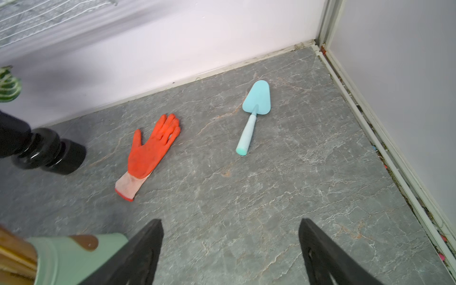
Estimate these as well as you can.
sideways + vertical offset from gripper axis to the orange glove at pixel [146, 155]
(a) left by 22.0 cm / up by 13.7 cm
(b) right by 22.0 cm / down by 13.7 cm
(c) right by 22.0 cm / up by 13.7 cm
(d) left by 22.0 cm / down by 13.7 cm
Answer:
(d)
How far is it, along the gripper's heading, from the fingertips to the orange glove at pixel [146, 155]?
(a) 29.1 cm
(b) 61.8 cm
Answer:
(a)
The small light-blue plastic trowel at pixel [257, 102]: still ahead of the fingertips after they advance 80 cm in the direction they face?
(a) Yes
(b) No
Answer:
(b)
